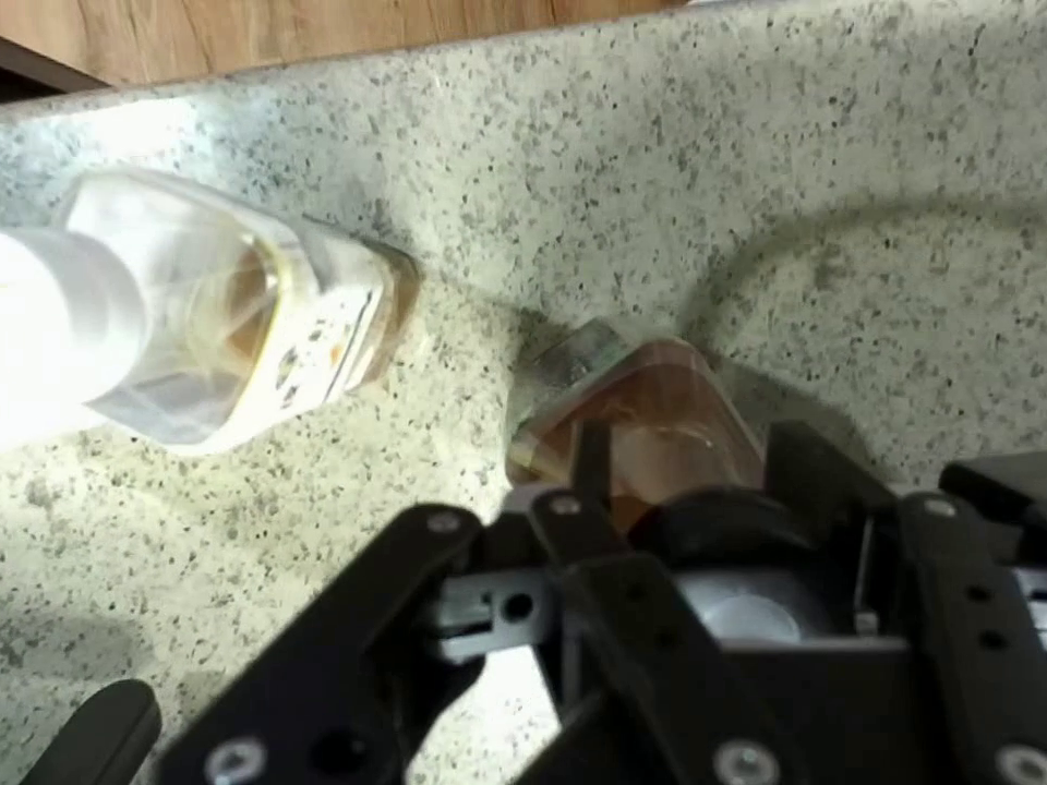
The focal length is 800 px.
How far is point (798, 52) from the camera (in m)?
0.330
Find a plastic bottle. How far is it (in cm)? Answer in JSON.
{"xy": [187, 312], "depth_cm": 16.2}
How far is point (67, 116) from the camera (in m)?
0.335
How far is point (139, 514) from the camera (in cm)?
35.5
